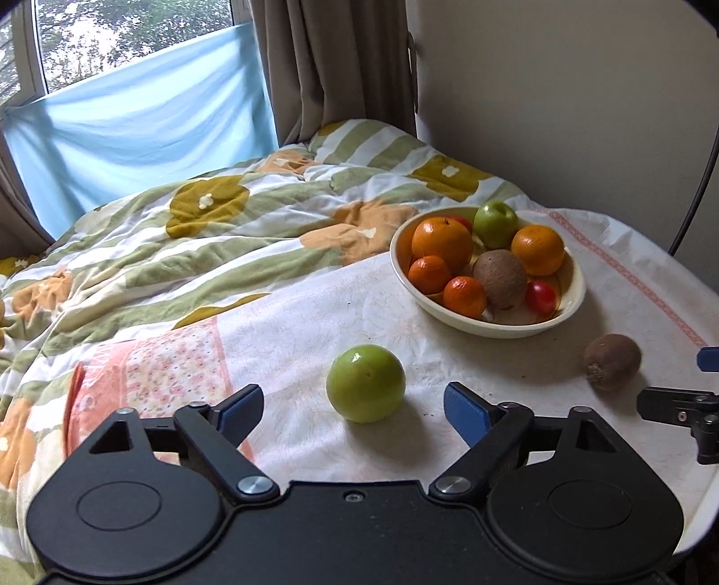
(1) Teleop here, how wide is the green apple at <365, 380> so I can set the jaws? [m]
Solution: 0.053
(2) What is the Euclidean distance between the green apple at <365, 380> and the bowl at <570, 297>? [m]
Solution: 0.215
(3) Identify the one closer to the camera: the green apple at <365, 380> or the flowered quilt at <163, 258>.
Solution: green apple
